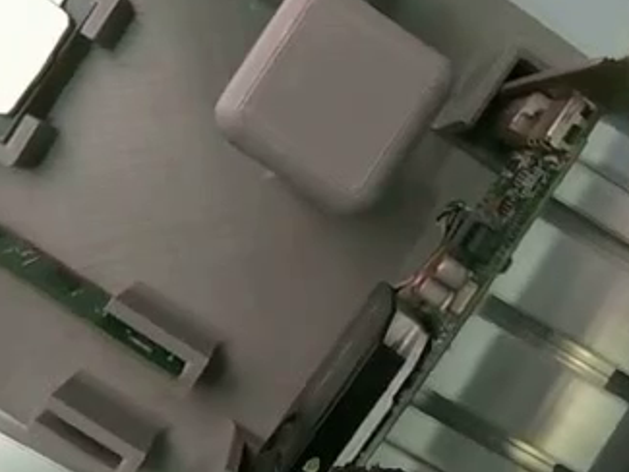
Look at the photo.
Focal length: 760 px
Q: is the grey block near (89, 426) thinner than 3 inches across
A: Yes
